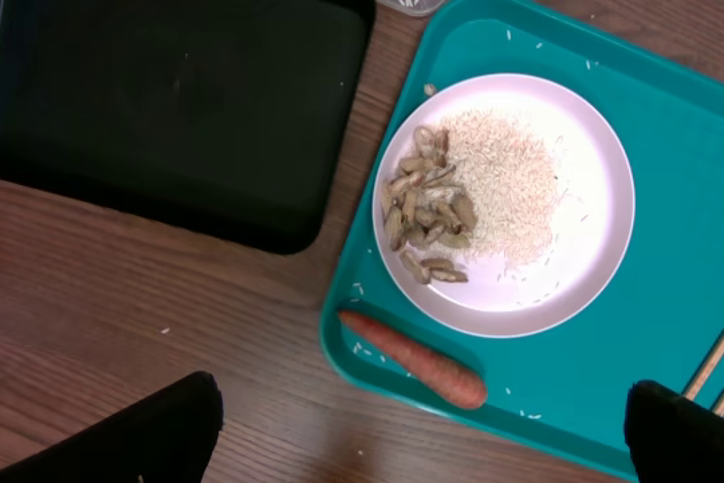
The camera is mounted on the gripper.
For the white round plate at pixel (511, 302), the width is 7 in.
